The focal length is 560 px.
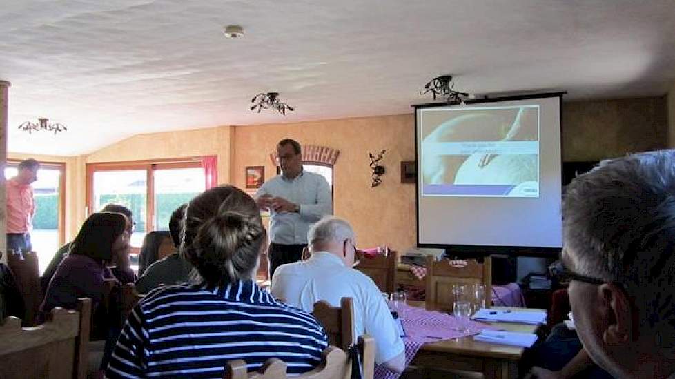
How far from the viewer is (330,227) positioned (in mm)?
2602

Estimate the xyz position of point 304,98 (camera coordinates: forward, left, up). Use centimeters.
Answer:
(639, 37, 103)

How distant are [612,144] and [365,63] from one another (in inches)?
126

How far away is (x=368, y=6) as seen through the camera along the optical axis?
3441 mm

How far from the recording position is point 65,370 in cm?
145

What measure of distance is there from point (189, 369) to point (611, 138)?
6.08 m

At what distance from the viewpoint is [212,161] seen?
8.59 m

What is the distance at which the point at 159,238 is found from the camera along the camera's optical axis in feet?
12.6

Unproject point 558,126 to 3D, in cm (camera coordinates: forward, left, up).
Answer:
(564, -222, 63)

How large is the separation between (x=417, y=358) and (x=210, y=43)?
9.40 ft

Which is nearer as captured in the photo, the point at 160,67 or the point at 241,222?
the point at 241,222

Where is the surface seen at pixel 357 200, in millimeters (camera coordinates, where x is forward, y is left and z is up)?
(7684, -269, -146)

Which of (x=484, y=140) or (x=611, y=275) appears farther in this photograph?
(x=484, y=140)

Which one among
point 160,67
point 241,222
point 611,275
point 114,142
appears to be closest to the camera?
point 611,275

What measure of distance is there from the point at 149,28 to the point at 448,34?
81.9 inches

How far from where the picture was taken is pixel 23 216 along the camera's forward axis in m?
7.28

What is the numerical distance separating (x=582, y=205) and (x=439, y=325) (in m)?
2.10

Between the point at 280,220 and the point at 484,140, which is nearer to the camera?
the point at 280,220

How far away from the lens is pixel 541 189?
579cm

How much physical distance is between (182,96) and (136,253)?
432 centimetres

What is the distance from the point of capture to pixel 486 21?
3713 millimetres

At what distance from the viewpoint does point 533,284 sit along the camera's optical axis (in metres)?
5.79

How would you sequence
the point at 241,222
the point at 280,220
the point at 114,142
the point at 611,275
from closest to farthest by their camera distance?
1. the point at 611,275
2. the point at 241,222
3. the point at 280,220
4. the point at 114,142
